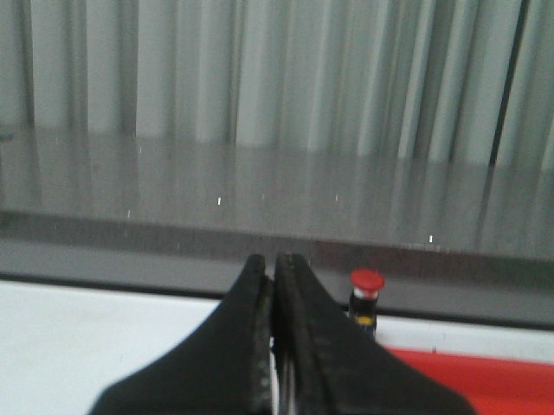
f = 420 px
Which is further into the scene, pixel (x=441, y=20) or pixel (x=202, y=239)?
I'd go with pixel (x=441, y=20).
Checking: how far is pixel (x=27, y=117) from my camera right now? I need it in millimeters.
1182 millimeters from the camera.
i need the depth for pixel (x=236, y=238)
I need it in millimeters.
I'd estimate 542 millimeters.
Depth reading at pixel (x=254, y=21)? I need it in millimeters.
Approximately 1057 millimeters.
